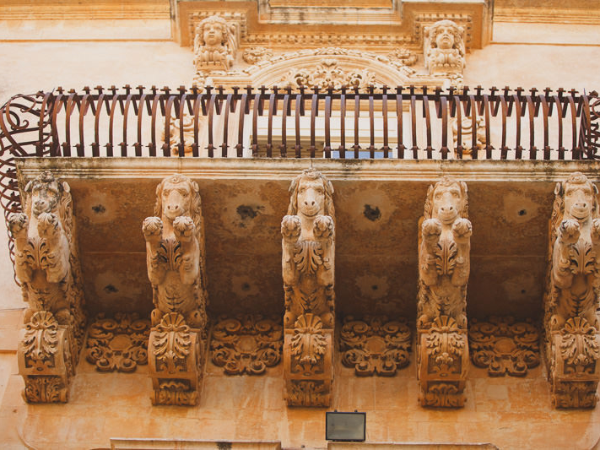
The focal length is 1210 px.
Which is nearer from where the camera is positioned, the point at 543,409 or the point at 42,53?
the point at 543,409

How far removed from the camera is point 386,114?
9.21 m

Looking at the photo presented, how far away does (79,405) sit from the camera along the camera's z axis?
877 centimetres

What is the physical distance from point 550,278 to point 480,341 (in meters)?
0.77

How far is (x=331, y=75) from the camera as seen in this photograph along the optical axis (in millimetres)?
11841

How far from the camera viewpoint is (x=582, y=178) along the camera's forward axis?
8570 millimetres

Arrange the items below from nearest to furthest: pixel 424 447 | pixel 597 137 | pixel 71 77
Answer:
1. pixel 424 447
2. pixel 597 137
3. pixel 71 77

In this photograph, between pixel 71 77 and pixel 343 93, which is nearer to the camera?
pixel 343 93

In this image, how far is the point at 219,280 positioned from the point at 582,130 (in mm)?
3003

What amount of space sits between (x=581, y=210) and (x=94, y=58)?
593 centimetres

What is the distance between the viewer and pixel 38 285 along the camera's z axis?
8617mm

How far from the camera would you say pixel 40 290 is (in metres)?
8.63

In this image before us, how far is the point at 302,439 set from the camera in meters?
8.50

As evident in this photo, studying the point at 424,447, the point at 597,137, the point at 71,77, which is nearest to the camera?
the point at 424,447

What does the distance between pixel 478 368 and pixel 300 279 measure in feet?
5.23

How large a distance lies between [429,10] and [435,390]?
5.11 m

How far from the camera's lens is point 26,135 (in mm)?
11266

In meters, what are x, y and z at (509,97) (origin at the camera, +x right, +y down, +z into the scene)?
(1.64, -1.00, 9.49)

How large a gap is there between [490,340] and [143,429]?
267cm

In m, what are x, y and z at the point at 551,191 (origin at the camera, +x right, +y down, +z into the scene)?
(1.81, -0.24, 8.74)

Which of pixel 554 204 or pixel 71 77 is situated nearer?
pixel 554 204

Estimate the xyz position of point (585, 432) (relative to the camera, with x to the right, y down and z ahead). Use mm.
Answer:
(1994, 1451, 8461)

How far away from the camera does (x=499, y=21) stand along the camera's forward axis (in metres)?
13.1
